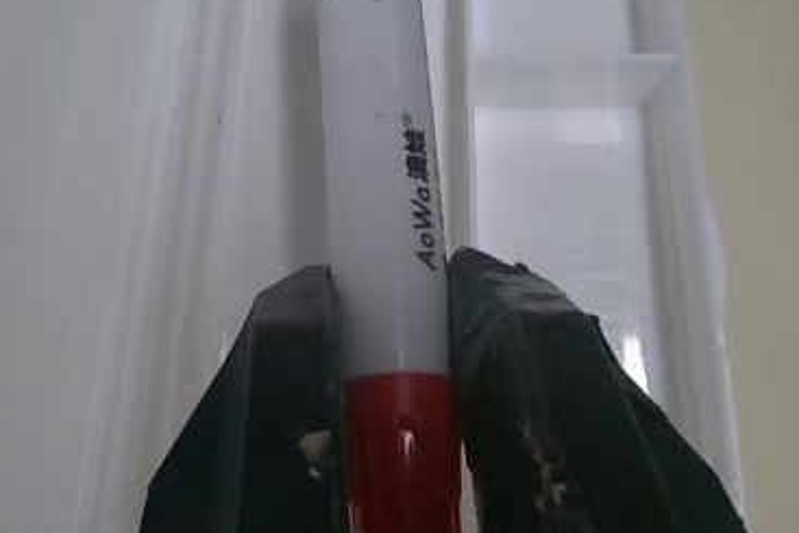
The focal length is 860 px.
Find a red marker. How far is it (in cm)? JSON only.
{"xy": [388, 253], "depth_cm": 9.4}
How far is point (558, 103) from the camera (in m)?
0.16
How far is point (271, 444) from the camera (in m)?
0.07
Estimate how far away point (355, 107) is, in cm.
10.3
